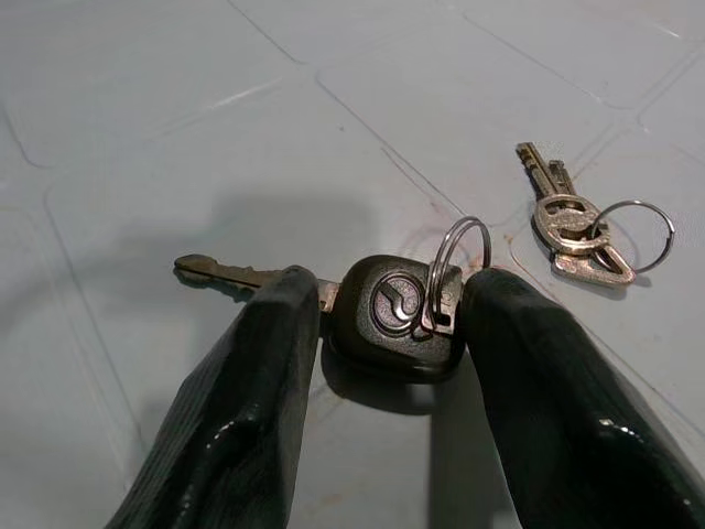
| Euclidean distance pixel <317, 293> to pixel <307, 509> (inches) | 1.8 |
| deeper of pixel <121, 192> and the key near <380, 303> | pixel <121, 192> |
| far object pixel <683, 36> vs pixel <317, 293> | pixel <683, 36> |
| measured depth of pixel <463, 308> (inches) | 3.9 |
| range the key near <380, 303> to pixel <196, 93> (inches) | 4.5 |
